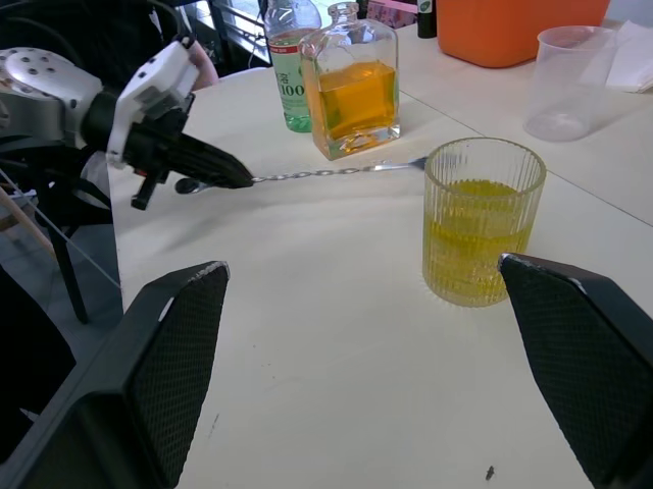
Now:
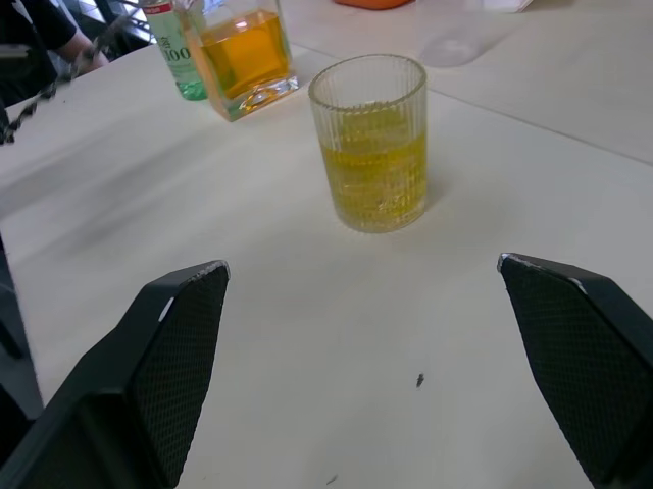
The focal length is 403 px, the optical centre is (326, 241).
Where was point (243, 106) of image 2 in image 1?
[343, 147]
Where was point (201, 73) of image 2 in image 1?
[311, 111]
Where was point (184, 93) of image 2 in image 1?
[289, 123]
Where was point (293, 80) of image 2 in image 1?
[395, 129]
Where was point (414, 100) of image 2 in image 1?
[530, 195]
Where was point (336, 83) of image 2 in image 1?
[449, 156]
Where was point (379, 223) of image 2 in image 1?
[465, 297]
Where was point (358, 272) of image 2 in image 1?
[437, 342]
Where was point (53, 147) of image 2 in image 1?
hidden
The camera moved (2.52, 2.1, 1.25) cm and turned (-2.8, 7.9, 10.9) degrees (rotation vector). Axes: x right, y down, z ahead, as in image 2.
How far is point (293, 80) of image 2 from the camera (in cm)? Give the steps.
In image 1: (395, 129)
Lens distortion: small
Corrected for the turn = (395, 129) rotated by (2.8, -7.9, -10.9) degrees = (315, 103)
Parallax in y = 103 − 80 = 23 px
Pixels from centre = 103 − 241 = -138 px
Depth = (focal length × move down − pixels from centre × move ahead) / parallax = (403 × 2.1 − (-138) × 1.25) / 23 = (846.3 − (-172.5)) / 23 = 1018.8 / 23 = 44.3 cm
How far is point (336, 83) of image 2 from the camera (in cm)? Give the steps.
In image 1: (449, 156)
Lens distortion: small
Corrected for the turn = (449, 156) rotated by (2.8, -7.9, -10.9) degrees = (372, 122)
Parallax in y = 122 − 83 = 39 px
Pixels from centre = 122 − 241 = -119 px
Depth = (focal length × move down − pixels from centre × move ahead) / parallax = (403 × 2.1 − (-119) × 1.25) / 39 = (846.3 − (-148.75)) / 39 = 995.05 / 39 = 25.5 cm
